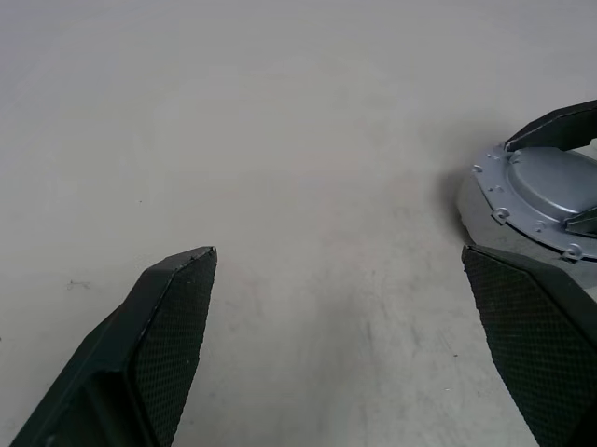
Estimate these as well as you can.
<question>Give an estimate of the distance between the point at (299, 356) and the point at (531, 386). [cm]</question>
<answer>11.1 centimetres</answer>
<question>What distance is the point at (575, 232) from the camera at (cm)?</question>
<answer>16.9 centimetres</answer>
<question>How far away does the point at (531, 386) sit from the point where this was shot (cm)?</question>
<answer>7.2 centimetres</answer>
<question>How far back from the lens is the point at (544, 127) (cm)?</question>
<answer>20.1 centimetres</answer>
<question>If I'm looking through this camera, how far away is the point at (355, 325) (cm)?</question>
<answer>18.1 centimetres</answer>
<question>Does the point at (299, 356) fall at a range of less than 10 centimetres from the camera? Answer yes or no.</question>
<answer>no</answer>
